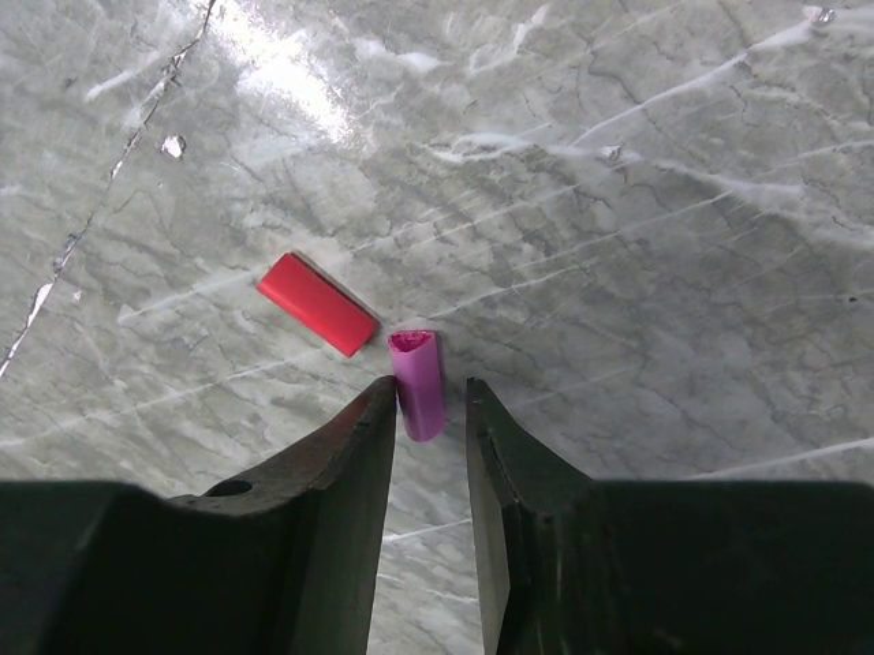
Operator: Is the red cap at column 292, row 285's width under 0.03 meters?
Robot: yes
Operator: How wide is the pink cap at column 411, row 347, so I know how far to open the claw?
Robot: around 0.012 meters
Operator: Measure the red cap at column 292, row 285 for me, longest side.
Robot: around 0.030 meters
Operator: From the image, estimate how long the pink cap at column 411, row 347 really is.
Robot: around 0.032 meters
